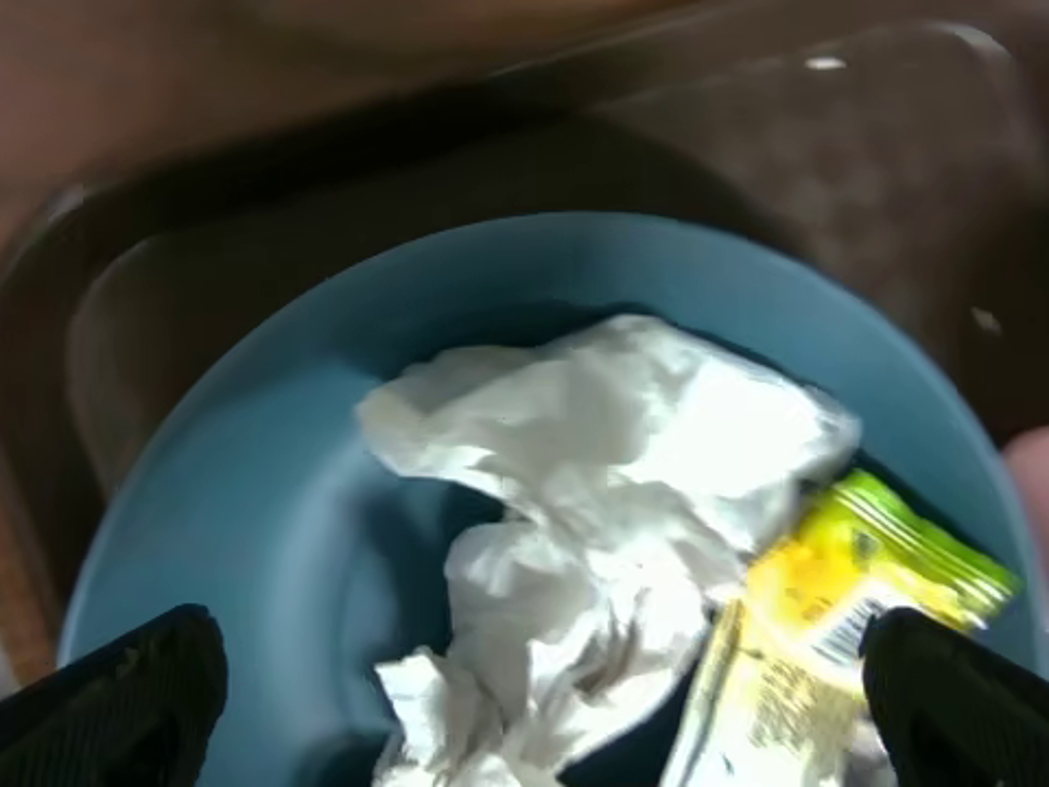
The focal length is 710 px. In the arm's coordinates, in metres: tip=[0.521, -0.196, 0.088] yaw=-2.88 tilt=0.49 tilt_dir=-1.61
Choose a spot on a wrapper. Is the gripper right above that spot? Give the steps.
Wrapper: at (844, 602)
Where the gripper would land: (499, 564)
Error right in the image ≈ 0.078 m
Error up in the image ≈ -0.013 m
Image right, in the arm's axes = (cos(yaw), sin(yaw)) = (cos(-2.88), sin(-2.88)) = (-0.966, -0.259)
Image up, in the arm's axes = (-sin(yaw), cos(yaw)) = (0.259, -0.966)
Move = error right × image right + error up × image up = 0.078 × (-0.966, -0.259) + (-0.013) × (0.259, -0.966) = (-0.079, -0.008) m
Target = tip + move = (0.521, -0.196) + (-0.079, -0.008) = (0.442, -0.204) m
Length of the move = √((-0.079)² + (-0.008)²) = 0.079 m
Lined up (within 0.02 m)? 0.079 ≥ 0.02, so no
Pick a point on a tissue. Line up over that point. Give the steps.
Tissue: at (604, 468)
Where the gripper would land: (499, 564)
Error right in the image ≈ 0.022 m
Error up in the image ≈ 0.019 m
Image right, in the arm's axes = (cos(yaw), sin(yaw)) = (cos(-2.88), sin(-2.88)) = (-0.966, -0.259)
Image up, in the arm's axes = (-sin(yaw), cos(yaw)) = (0.259, -0.966)
Move = error right × image right + error up × image up = 0.022 × (-0.966, -0.259) + 0.019 × (0.259, -0.966) = (-0.016, -0.024) m
Target = tip + move = (0.521, -0.196) + (-0.016, -0.024) = (0.505, -0.220) m
Length of the move = √((-0.016)² + (-0.024)²) = 0.029 m
Already lined up (within 0.02 m)? 0.029 ≥ 0.02, so no
